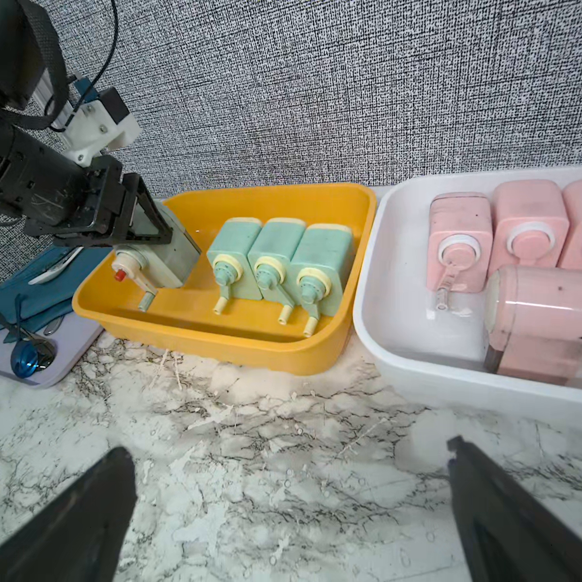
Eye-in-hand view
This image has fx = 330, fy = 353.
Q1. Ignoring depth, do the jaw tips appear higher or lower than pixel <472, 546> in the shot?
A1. Higher.

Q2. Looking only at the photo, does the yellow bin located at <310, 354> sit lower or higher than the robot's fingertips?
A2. Higher.

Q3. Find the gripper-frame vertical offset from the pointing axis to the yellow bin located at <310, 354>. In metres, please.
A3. Down: 0.093 metres.

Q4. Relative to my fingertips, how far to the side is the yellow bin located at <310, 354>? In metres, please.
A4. Right: 0.015 metres.

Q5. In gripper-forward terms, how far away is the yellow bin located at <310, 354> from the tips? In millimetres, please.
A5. 168 millimetres.

